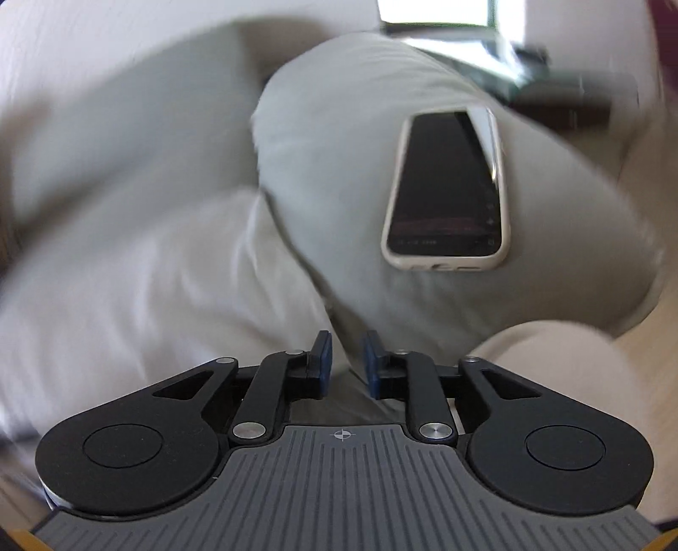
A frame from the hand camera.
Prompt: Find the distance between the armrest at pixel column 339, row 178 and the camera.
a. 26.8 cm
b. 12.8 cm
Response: a.

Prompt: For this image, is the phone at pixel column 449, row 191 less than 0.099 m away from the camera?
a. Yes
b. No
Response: b.

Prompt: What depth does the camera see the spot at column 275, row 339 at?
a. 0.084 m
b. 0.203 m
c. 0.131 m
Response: b.

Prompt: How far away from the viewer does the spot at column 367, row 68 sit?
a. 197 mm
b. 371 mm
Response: b.

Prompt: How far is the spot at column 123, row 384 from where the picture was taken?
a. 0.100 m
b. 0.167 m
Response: b.

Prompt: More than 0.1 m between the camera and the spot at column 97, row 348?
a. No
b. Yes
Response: b.

